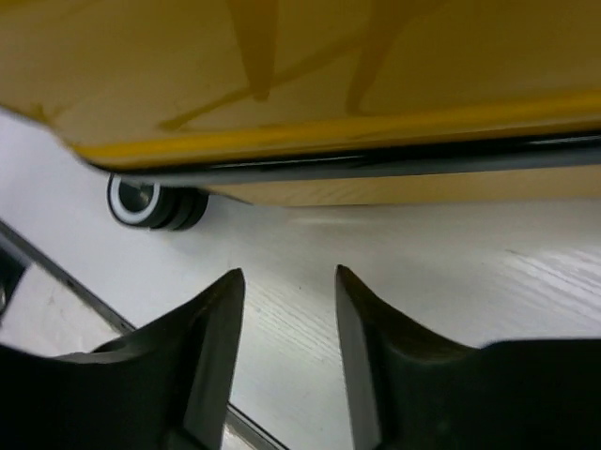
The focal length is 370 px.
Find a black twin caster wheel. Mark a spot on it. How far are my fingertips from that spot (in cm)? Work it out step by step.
Where the fingertips would meet: at (289, 275), depth ≈ 14.9 cm
Black twin caster wheel: at (155, 206), depth ≈ 24.9 cm
Ahead = object depth - fingertip depth = 24.9 - 14.9 = 10.0 cm
Right of the fingertips ≈ -9.4 cm
Down from the fingertips ≈ -3.3 cm
Straight-line distance = √(ahead² + right² + down²) = √(10.0² + (-9.4)² + (-3.3)²) = 14.1 cm
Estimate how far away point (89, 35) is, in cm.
8.1
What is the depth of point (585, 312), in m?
0.189
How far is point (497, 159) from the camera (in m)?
0.105
